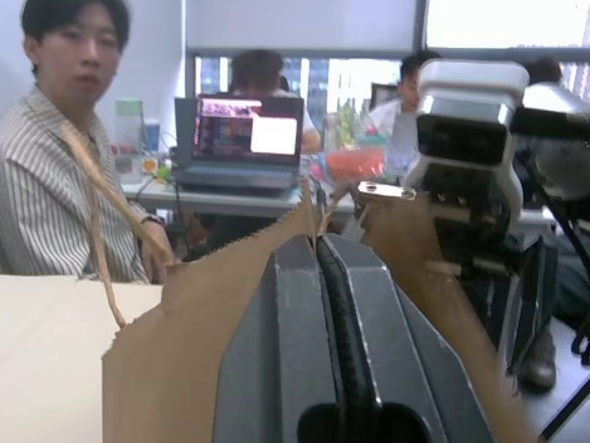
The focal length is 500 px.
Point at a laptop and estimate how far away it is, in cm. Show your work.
Position in the image: (248, 139)
Edges: (193, 141), (299, 145)
Size in the image = sqrt((299 - 193)**2 + (145 - 141)**2) = 106 px
True size ~ 29.5 cm
Distance from the camera = focal length * true size / size in the image = 500 * 29.5 / 106 = 139.2 cm
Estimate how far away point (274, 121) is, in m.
1.329
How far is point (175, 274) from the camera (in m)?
0.149
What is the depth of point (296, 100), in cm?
131.4
